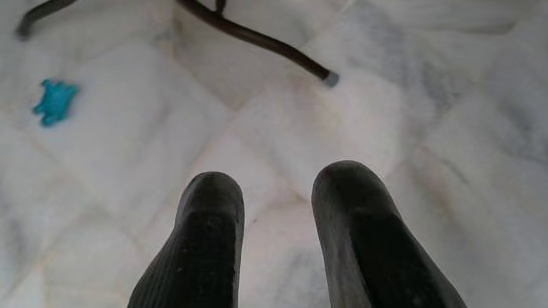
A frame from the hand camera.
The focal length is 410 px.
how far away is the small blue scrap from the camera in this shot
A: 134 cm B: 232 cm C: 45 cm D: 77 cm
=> D
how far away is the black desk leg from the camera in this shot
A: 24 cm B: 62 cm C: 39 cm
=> B
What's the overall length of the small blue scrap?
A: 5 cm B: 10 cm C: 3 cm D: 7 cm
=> B
